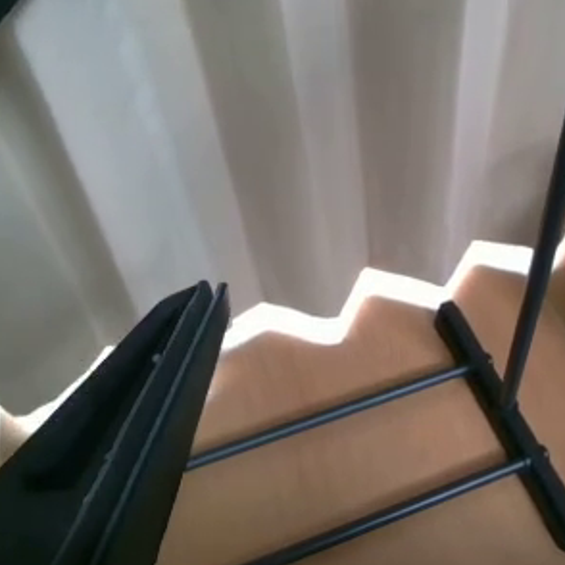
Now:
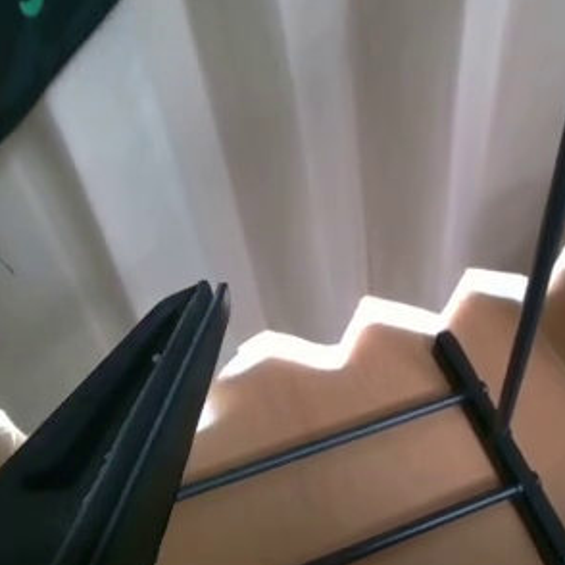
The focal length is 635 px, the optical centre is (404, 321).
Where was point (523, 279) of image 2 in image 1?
[529, 252]
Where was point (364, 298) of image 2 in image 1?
[364, 271]
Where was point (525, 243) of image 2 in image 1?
[531, 211]
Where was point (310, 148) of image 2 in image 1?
[304, 99]
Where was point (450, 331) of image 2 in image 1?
[454, 303]
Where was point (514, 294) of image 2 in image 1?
[519, 268]
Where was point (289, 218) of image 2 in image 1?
[283, 177]
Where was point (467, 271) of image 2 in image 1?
[472, 244]
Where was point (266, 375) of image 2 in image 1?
[262, 349]
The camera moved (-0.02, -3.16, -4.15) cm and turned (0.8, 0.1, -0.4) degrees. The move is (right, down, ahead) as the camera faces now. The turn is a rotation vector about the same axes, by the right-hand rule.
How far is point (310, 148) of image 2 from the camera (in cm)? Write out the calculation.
In image 1: (304, 99)
Lens distortion: small
Corrected for the turn = (304, 99) rotated by (-0.8, -0.1, 0.4) degrees = (305, 108)
Parallax in y = 108 - 148 = -40 px
Pixels from centre = 108 - 321 = -213 px
Depth = (focal length × move down - pixels from centre × move ahead) / parallax = (635 × (-3.16) - (-213) × (-4.15)) / (-40) = (-2006.6 - 883.95) / (-40) = -2890.55 / (-40) = 72.3 cm
